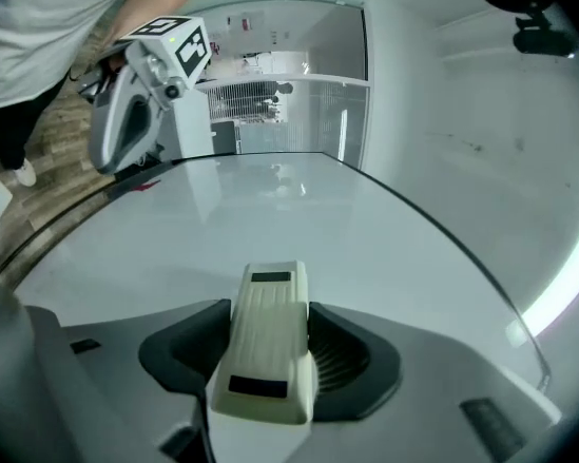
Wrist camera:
the spot at 165,273 camera depth (cm) ... 17
farther from lens, the spot at 393,185 or the spot at 275,343 ... spot at 393,185
the spot at 380,264 vs the spot at 382,119 nearer ... spot at 380,264
the spot at 290,316 z distance from camera (cm) ... 9
the spot at 310,128 observed depth (cm) ... 149
straight-line distance the spot at 310,128 to the spot at 393,185 (cm) ... 134
estimated 3D distance, the spot at 382,119 to the spot at 275,343 (cm) ... 221
estimated 3D distance, the spot at 165,273 to the spot at 290,316 (cm) ... 18
